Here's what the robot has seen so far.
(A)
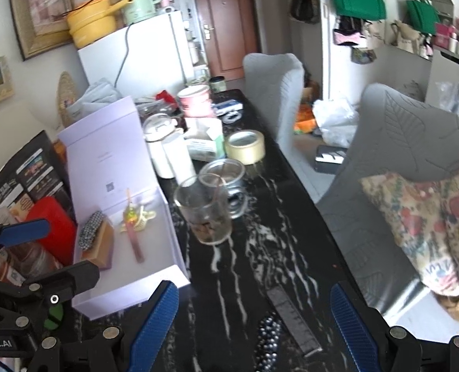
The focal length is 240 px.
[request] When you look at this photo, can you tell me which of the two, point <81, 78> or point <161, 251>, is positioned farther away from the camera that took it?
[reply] point <81, 78>
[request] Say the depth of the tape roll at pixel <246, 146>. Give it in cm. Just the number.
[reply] 58.3
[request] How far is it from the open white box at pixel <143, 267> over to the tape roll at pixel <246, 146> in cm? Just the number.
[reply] 36.3
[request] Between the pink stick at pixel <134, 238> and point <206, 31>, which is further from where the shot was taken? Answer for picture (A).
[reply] point <206, 31>
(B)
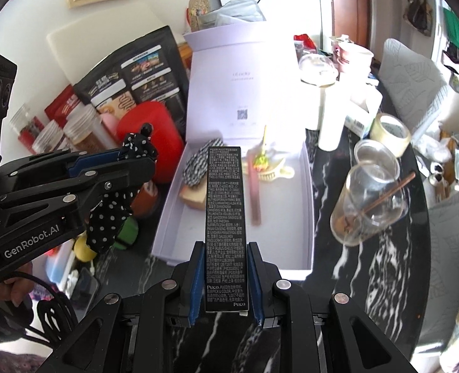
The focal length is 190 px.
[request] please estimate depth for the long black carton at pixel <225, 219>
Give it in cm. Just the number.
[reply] 12.1
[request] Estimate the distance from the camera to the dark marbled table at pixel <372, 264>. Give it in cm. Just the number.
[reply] 22.9
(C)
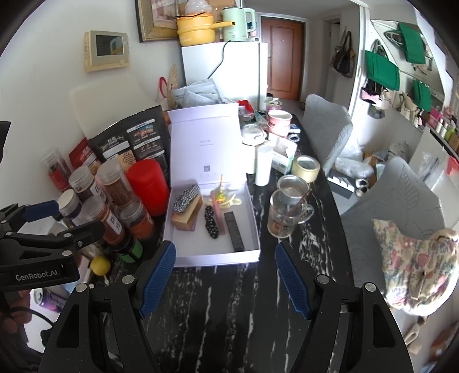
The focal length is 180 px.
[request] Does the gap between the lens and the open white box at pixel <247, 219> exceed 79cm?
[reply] no
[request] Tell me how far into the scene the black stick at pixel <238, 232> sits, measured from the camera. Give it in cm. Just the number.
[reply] 44.0
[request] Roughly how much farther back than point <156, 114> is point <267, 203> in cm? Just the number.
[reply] 8.6
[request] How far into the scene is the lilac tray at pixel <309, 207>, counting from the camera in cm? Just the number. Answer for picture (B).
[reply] 26.0
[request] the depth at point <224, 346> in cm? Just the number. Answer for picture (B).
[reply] 21.1
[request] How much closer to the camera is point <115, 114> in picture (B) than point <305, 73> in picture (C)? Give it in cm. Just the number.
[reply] 234.8
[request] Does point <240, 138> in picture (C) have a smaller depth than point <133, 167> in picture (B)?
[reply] no
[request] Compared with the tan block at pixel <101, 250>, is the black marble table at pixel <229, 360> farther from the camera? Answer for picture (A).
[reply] no
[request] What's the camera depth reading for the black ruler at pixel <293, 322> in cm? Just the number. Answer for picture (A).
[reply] 28.2
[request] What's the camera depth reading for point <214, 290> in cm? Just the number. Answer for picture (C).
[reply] 36.4
